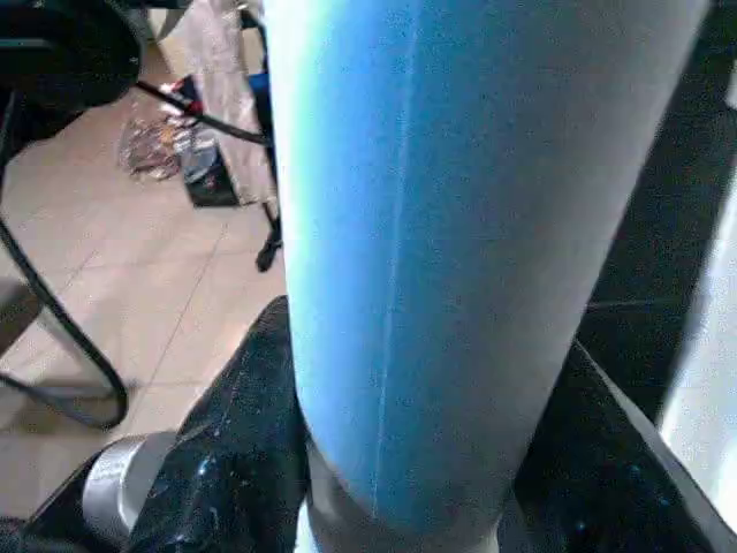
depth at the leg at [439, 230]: 5 centimetres
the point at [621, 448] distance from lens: 6 centimetres
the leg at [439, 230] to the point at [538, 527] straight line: 6 centimetres
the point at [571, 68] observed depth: 4 centimetres
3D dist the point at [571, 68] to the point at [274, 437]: 6 centimetres
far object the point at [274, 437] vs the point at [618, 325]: the point at [618, 325]
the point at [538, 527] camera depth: 7 centimetres
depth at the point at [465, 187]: 5 centimetres
